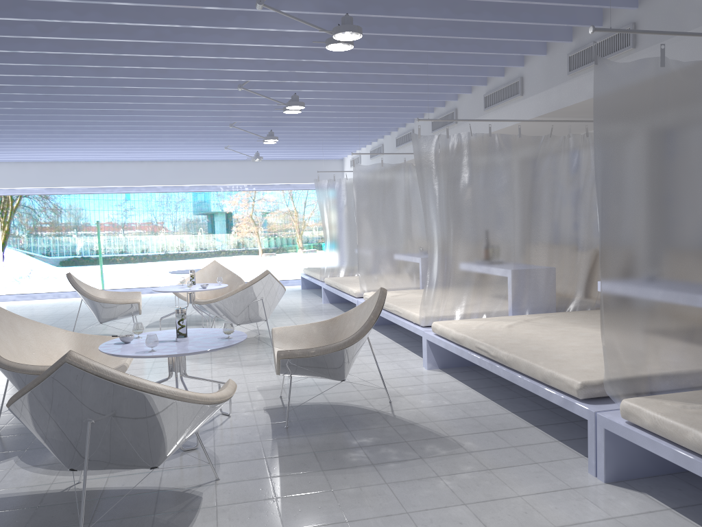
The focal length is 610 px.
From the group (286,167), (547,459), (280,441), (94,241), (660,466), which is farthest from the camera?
(94,241)

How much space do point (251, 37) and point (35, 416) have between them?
297cm

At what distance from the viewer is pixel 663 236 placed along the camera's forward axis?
2742mm

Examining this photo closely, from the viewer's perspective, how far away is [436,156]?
188 inches

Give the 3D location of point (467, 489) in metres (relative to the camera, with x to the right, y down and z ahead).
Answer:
(0.51, 0.99, 2.65)

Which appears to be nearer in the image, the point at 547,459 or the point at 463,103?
the point at 547,459

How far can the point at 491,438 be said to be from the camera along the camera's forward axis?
327cm

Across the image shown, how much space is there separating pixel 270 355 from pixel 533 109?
313cm

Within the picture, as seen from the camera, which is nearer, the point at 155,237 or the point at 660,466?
the point at 660,466

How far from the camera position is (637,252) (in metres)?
2.72

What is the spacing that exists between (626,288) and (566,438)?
0.96 metres

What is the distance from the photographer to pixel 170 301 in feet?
32.9

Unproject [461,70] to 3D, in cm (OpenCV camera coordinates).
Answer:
(98, -171, 538)

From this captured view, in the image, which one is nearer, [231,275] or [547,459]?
[547,459]

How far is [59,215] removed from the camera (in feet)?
40.9

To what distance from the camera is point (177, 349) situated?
3247 millimetres

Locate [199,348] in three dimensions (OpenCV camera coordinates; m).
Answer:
(-0.82, 0.45, 3.26)

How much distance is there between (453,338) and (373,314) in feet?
2.72

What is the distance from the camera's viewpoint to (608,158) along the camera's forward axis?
2.63m

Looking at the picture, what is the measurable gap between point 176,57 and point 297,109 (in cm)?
119

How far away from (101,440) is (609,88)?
8.33ft

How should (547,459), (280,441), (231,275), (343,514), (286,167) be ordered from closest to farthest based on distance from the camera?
(343,514) < (547,459) < (280,441) < (231,275) < (286,167)

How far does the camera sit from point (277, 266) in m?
13.6
